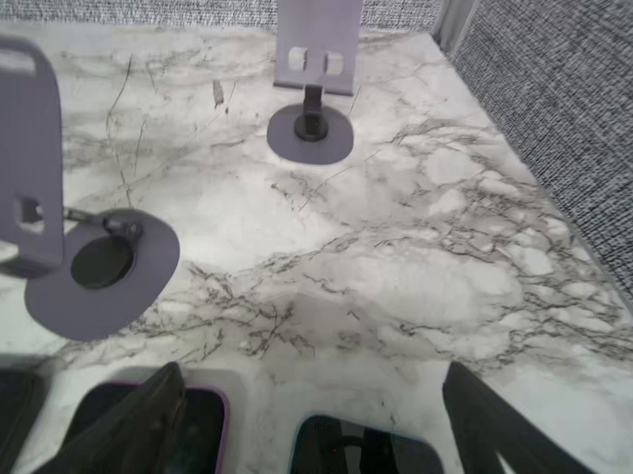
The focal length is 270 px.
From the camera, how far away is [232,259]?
0.185 m

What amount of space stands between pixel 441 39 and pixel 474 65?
6.1cm

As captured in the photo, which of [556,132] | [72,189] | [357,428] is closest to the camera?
[357,428]

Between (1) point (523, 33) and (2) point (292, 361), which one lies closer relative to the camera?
(2) point (292, 361)

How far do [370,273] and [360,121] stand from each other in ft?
0.543

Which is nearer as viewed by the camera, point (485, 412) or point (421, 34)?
point (485, 412)

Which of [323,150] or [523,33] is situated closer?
[323,150]

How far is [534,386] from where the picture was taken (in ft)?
0.509

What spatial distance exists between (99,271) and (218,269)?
0.238 ft

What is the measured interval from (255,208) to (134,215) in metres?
0.088

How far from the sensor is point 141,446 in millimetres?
80

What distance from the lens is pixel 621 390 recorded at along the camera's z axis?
15.7 centimetres

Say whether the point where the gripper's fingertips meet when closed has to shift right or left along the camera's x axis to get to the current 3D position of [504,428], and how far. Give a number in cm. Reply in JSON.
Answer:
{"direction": "right", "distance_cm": 4.6}

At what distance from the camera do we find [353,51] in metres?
0.195

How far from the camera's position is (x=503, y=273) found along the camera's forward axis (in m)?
0.193

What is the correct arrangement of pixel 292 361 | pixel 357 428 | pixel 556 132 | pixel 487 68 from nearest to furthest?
pixel 357 428
pixel 292 361
pixel 556 132
pixel 487 68

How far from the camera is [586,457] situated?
5.49 inches

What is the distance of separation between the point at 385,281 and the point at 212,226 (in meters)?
0.131

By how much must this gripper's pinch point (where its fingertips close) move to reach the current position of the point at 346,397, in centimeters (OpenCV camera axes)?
(1.5, 3.3, 5.1)

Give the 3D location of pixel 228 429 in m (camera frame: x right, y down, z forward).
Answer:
(-0.044, 0.090, 0.136)

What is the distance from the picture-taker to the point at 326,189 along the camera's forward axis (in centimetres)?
22.5

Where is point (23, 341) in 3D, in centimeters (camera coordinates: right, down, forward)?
(-16.5, 5.5, 15.1)

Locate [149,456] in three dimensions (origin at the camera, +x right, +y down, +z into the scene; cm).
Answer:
(-5.0, 6.2, 8.2)

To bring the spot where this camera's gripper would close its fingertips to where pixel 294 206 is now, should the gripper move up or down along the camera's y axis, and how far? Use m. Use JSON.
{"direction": "up", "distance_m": 0.072}

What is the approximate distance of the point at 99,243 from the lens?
0.182 m

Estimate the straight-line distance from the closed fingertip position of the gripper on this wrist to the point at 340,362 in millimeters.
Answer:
64

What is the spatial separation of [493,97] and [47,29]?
22.80 inches
